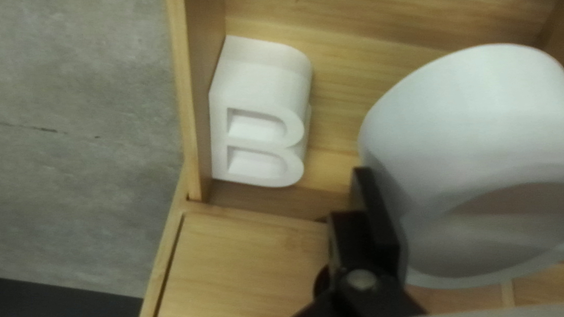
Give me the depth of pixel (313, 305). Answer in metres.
~0.116 metres
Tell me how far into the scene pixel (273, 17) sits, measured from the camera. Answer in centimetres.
~25.9 centimetres
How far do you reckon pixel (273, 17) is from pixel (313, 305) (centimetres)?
~17.3 centimetres
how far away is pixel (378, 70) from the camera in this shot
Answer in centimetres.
~27.4 centimetres
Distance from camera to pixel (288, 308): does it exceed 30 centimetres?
No
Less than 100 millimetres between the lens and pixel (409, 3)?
No
